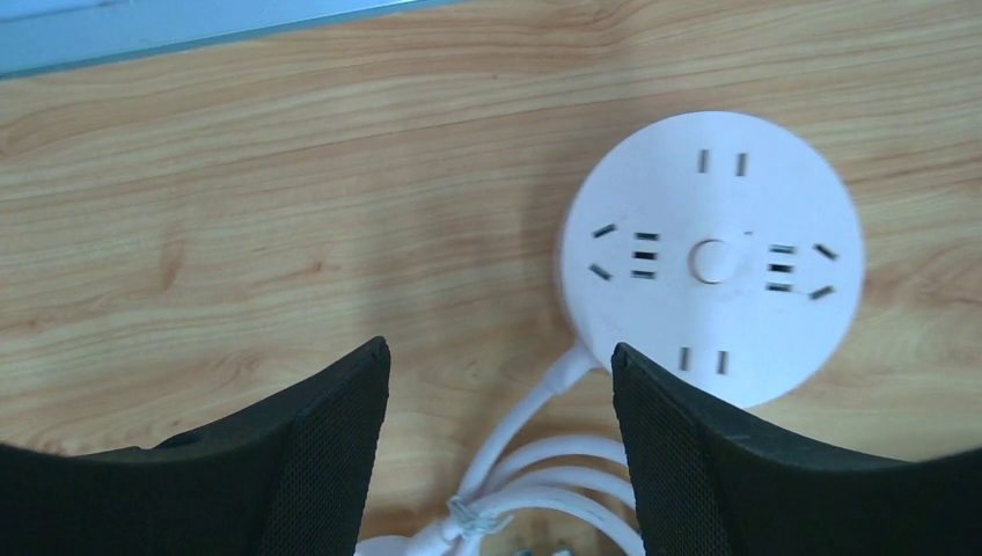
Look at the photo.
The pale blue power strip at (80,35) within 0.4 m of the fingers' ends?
Yes
